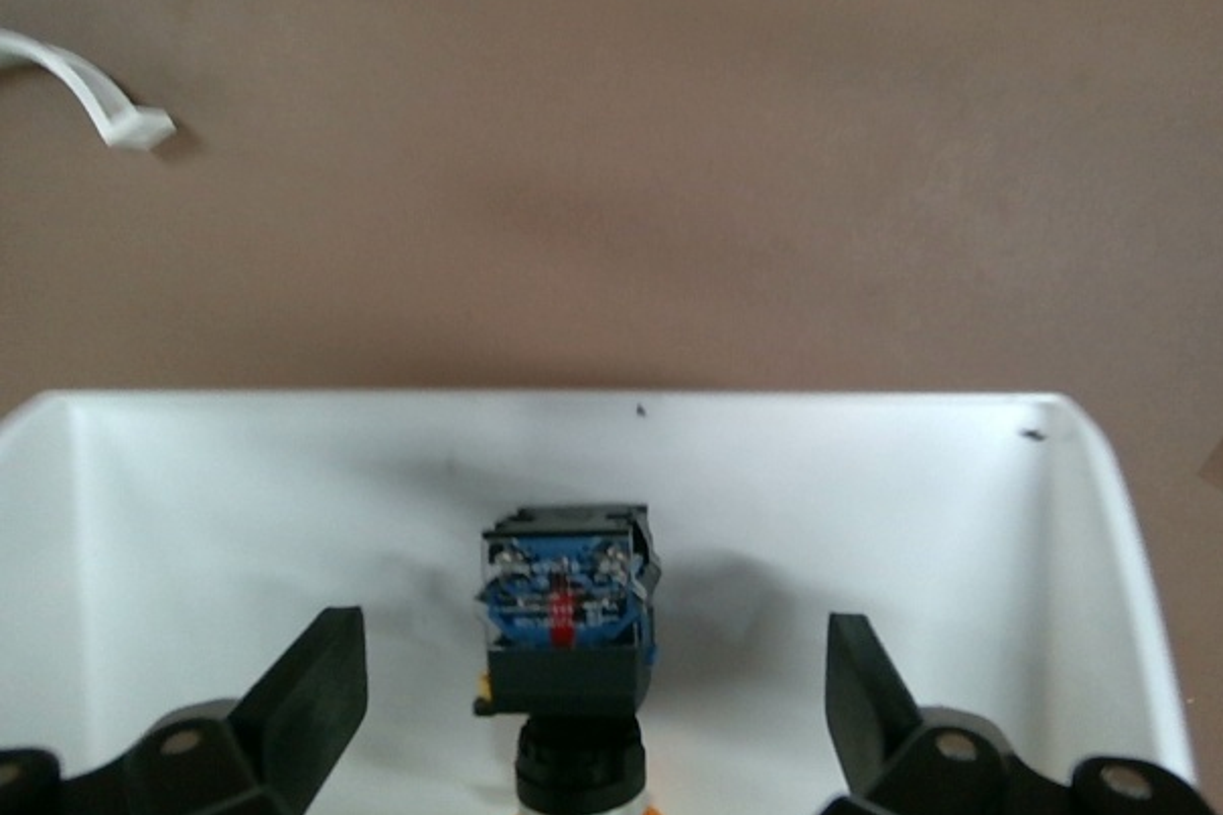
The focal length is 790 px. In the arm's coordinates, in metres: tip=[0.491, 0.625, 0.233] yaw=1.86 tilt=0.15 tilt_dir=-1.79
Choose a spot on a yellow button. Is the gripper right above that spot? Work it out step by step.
Yellow button: at (570, 593)
Where the gripper would land: (617, 595)
Gap right in the picture ≈ -0.011 m
Gap up in the picture ≈ 0.000 m
Picture right, in the arm's axes = (cos(yaw), sin(yaw)) = (cos(1.86), sin(1.86)) = (-0.285, 0.958)
Picture up, in the arm's axes = (-sin(yaw), cos(yaw)) = (-0.958, -0.285)
Move = gap right × picture right + gap up × picture up = -0.011 × (-0.285, 0.958) + 0.000 × (-0.958, -0.285) = (0.003, -0.011) m
Goal = tip + move = (0.491, 0.625) + (0.003, -0.011) = (0.494, 0.614) m
Length of the move = √(0.003² + (-0.011)²) = 0.011 m
Lined up (within 0.02 m)? 0.011 < 0.02, so yes
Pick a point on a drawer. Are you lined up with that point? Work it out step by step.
Drawer: at (246, 501)
Where the gripper would land: (617, 595)
Gap right in the picture ≈ -0.117 m
Gap up in the picture ≈ 0.011 m
Picture right, in the arm's axes = (cos(yaw), sin(yaw)) = (cos(1.86), sin(1.86)) = (-0.285, 0.958)
Picture up, in the arm's axes = (-sin(yaw), cos(yaw)) = (-0.958, -0.285)
Move = gap right × picture right + gap up × picture up = -0.117 × (-0.285, 0.958) + 0.011 × (-0.958, -0.285) = (0.023, -0.115) m
Goal = tip + move = (0.491, 0.625) + (0.023, -0.115) = (0.514, 0.510) m
Length of the move = √(0.023² + (-0.115)²) = 0.117 m
Lined up (within 0.02 m)? 0.117 ≥ 0.02, so no
